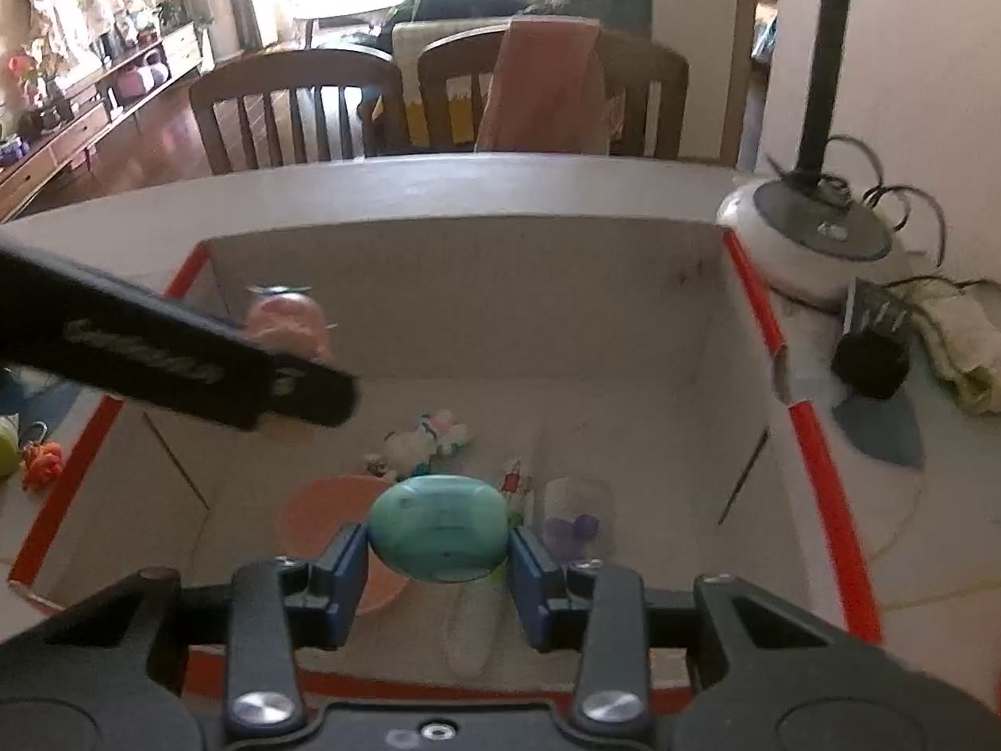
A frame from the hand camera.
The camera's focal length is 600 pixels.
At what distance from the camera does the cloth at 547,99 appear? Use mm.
It's about 857 mm away.

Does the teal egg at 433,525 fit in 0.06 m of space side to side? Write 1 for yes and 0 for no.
1

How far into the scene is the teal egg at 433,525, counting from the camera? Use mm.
It's 125 mm away.

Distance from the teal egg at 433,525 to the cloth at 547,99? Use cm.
It comes to 91.0 cm.

